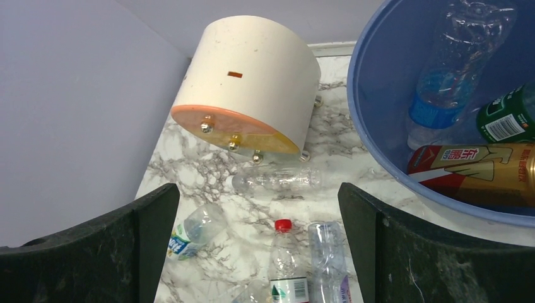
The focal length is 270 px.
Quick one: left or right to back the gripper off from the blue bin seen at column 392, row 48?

Left.

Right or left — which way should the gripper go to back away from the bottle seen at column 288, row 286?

Left.

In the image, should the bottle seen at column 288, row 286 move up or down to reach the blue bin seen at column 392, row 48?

Up.

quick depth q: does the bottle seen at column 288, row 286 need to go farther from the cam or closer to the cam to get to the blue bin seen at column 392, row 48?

Closer.

